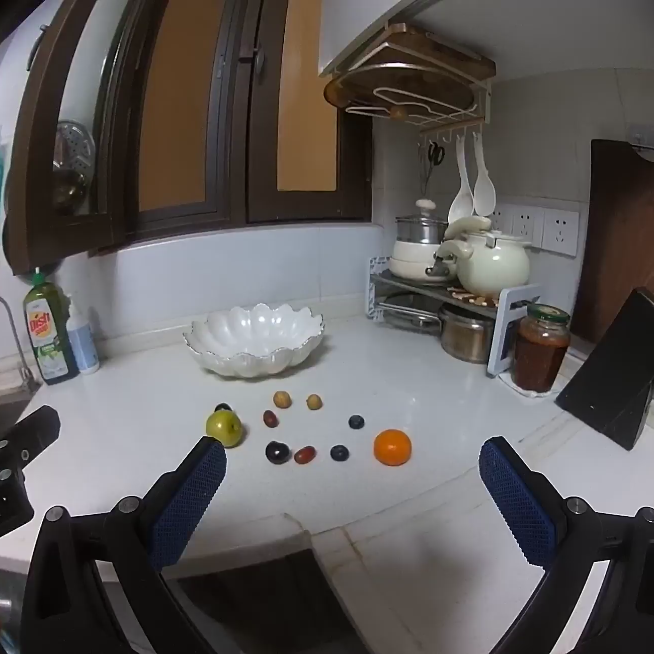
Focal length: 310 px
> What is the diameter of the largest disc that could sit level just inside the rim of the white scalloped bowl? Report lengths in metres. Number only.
0.266
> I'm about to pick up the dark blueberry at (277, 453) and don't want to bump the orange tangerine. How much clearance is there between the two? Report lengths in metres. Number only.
0.101
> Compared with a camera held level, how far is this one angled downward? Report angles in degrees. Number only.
20
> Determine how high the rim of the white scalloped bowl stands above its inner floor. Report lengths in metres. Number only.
0.065
